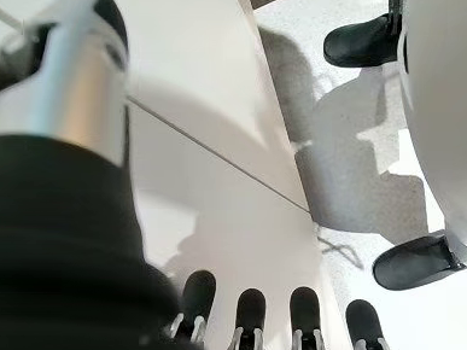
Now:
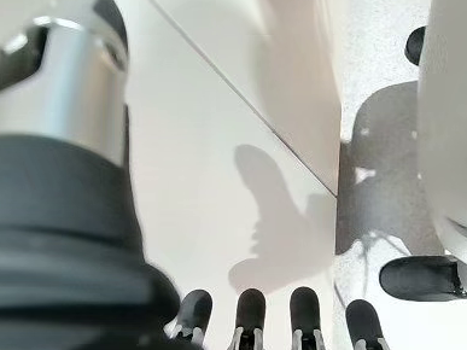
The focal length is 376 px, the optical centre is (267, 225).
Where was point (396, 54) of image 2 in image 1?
[318, 62]
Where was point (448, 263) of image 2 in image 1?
[435, 241]
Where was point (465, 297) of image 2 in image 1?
[459, 269]
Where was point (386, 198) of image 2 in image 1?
[355, 196]
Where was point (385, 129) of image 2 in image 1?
[331, 132]
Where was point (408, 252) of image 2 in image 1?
[393, 241]
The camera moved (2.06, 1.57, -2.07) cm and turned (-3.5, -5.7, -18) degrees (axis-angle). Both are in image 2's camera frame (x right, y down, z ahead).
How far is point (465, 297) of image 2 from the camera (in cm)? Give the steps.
Same point in image 1: (459, 269)
Lens distortion: too large to triangulate
Estimated depth ≈ 52.8 cm
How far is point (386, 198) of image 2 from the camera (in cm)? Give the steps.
Same point in image 1: (355, 196)
Lens distortion: small
Corrected for the turn = (355, 196) rotated by (3.5, 5.7, 18) degrees = (404, 208)
Shift in x = 404 - 386 = 18 px
Pixels from centre = 404 - 267 = 137 px
Depth = (focal length × move right - pixels from centre × move ahead) / shift = (376 × 2.06 - 137 × (-2.07)) / 18 = (774.56 - (-283.59)) / 18 = 1058.15 / 18 = 58.8 cm
